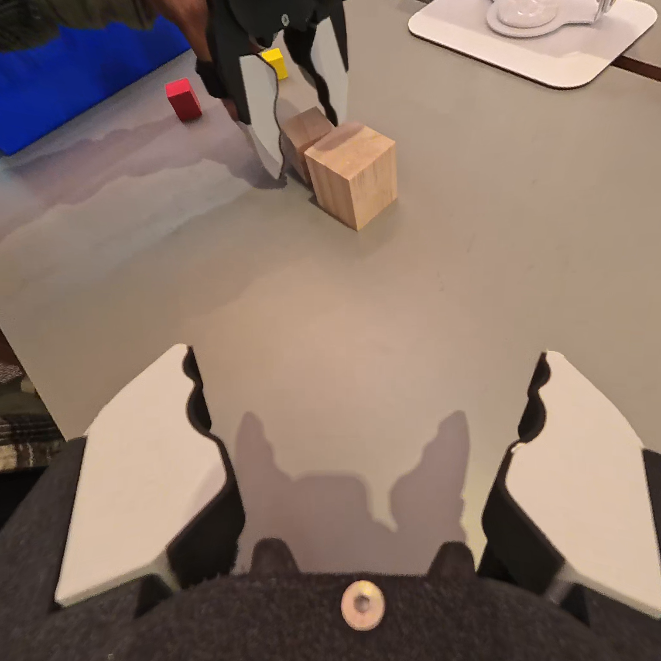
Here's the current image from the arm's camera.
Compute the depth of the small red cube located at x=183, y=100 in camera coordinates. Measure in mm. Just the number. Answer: 416
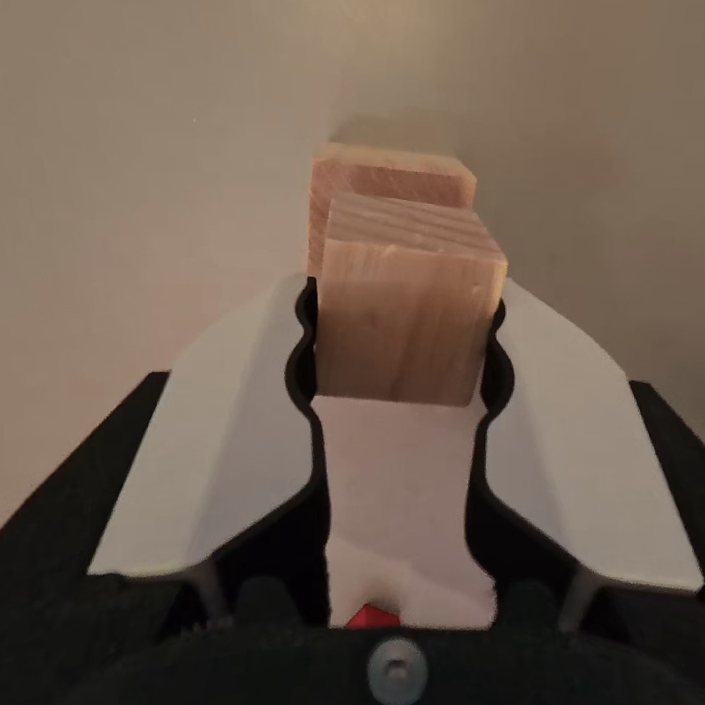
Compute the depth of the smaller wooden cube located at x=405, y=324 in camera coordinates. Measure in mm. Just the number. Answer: 112
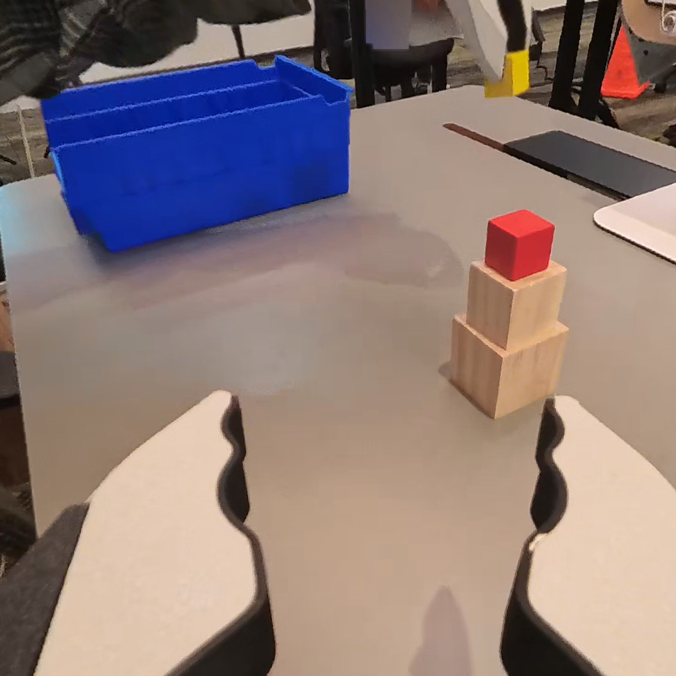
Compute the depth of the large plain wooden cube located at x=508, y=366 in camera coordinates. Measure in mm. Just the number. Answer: 297
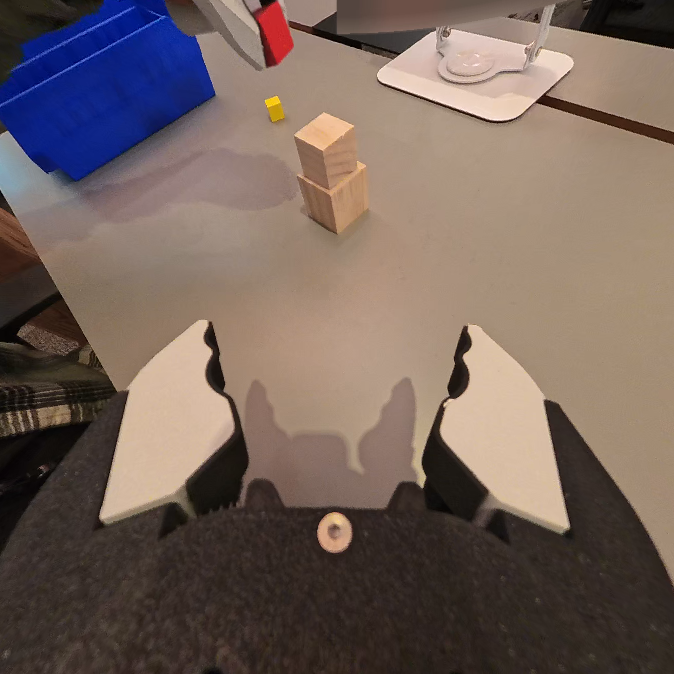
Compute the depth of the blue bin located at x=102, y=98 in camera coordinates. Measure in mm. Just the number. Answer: 386
